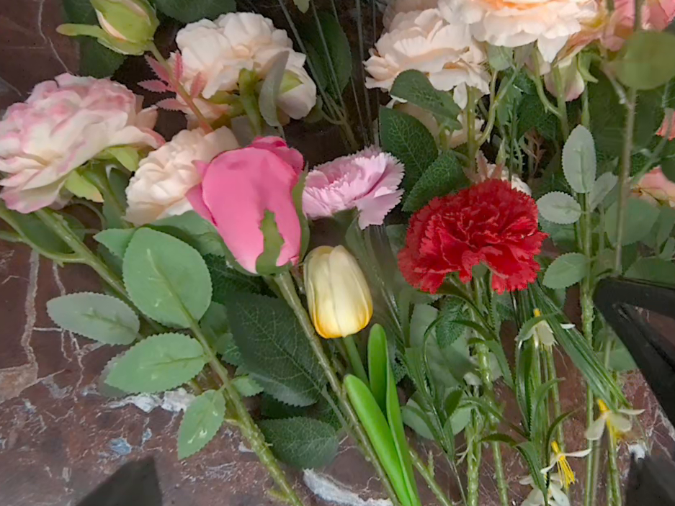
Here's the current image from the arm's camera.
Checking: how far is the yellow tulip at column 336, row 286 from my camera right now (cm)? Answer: About 24.1 cm from the camera.
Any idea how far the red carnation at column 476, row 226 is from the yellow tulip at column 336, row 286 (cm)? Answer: I get 7.4 cm.
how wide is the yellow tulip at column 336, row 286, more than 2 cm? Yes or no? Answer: yes
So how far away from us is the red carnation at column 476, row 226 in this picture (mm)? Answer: That's 227 mm.
